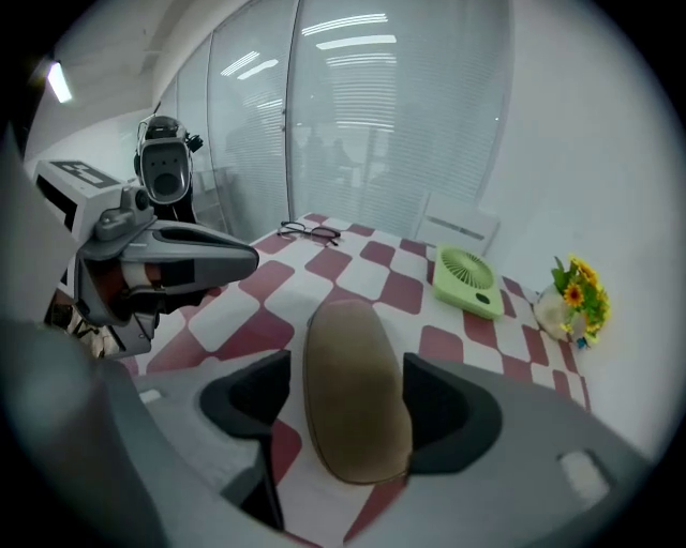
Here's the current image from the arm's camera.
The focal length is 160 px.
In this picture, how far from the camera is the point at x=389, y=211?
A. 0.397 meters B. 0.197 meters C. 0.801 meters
C

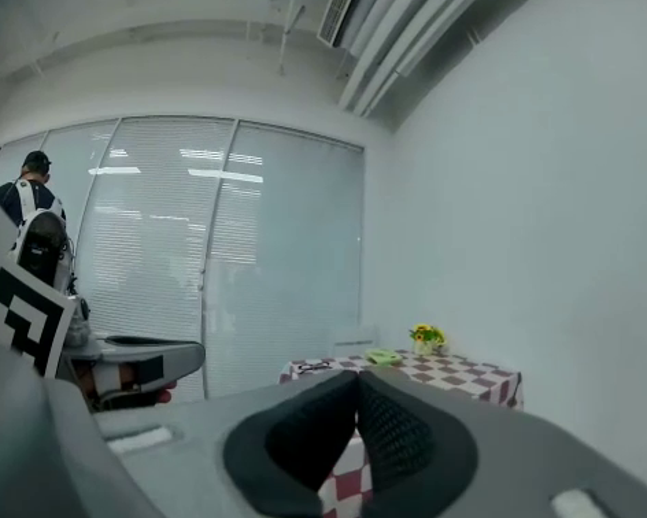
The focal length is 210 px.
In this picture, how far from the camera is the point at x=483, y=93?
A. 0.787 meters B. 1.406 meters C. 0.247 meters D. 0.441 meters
A

